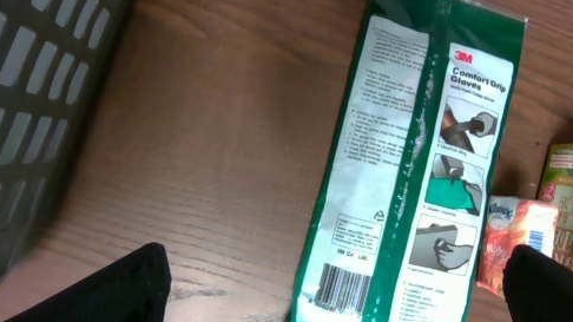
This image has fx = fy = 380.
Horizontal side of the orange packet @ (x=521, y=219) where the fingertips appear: left
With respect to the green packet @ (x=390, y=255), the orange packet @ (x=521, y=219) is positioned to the right in the frame.
